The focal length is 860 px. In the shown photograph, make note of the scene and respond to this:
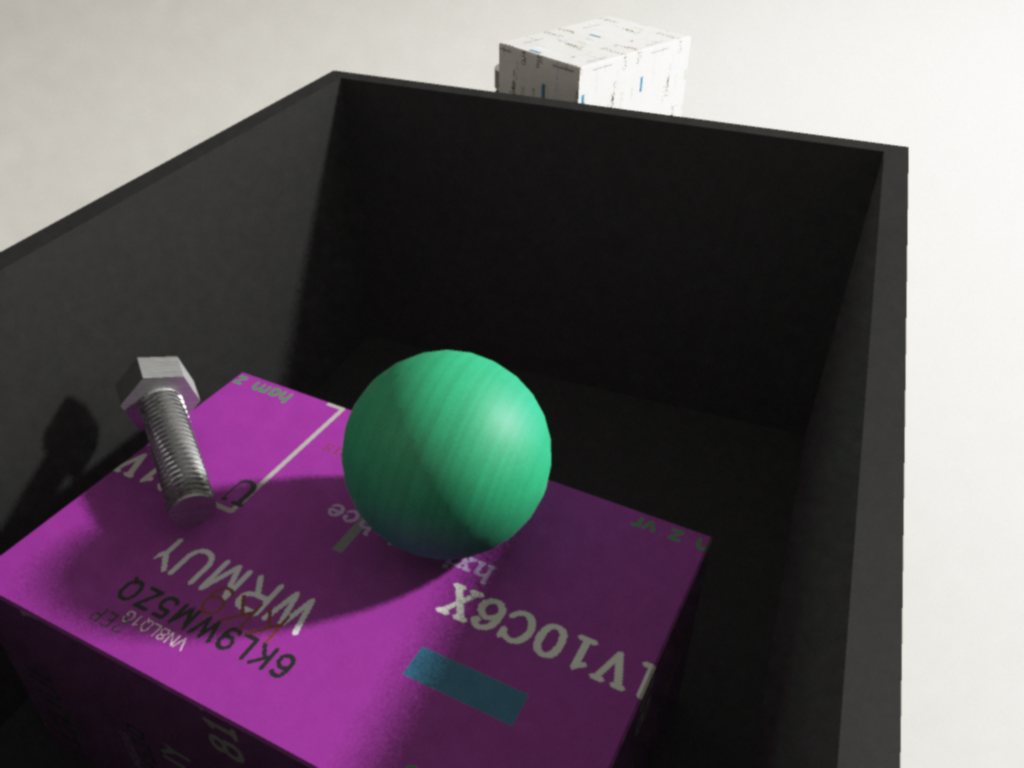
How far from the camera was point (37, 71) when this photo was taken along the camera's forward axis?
1021mm

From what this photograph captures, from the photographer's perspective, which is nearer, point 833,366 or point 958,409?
point 833,366

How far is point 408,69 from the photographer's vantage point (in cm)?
104.3

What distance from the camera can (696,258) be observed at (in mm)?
451

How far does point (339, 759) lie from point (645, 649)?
9.3 cm

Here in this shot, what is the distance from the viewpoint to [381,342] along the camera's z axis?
560 mm

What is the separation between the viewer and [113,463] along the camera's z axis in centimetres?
36.6

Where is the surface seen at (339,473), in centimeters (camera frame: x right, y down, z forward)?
(-6.4, 3.3, 31.8)

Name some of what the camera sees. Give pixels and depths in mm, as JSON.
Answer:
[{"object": "ball", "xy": [446, 455], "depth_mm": 244}]

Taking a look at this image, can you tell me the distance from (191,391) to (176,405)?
0.012 meters

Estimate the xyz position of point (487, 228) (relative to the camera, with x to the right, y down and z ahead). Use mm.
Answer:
(-14, -88, 487)

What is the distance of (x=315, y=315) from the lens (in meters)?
0.496

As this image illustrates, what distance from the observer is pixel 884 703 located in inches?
6.42

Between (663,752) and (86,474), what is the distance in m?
0.256

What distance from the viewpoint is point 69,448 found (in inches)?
13.39

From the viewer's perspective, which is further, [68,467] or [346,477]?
[68,467]

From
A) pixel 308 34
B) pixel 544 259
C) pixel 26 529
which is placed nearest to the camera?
pixel 26 529

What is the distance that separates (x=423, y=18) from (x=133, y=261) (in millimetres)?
1010
